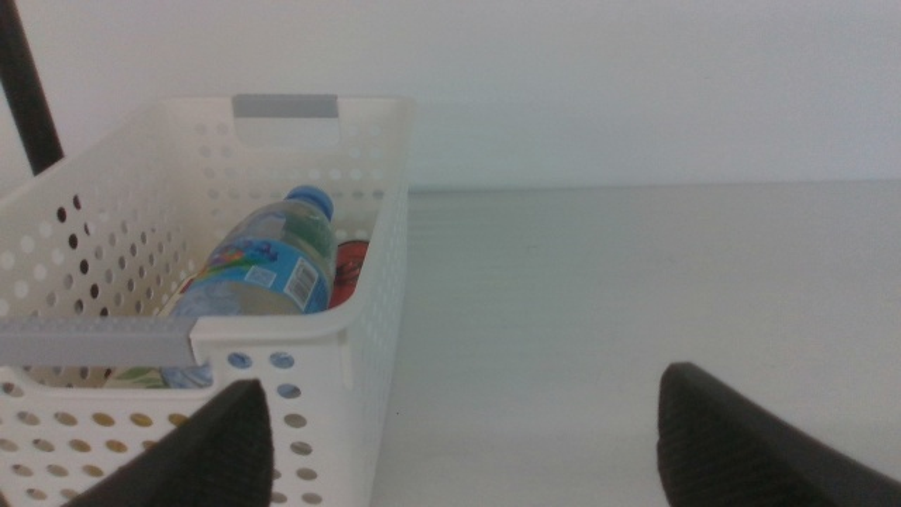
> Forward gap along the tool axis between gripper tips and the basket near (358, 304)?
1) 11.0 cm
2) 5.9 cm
1
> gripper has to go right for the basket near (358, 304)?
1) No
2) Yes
1
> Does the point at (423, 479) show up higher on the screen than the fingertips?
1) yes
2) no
2
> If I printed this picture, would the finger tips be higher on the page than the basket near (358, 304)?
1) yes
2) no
2
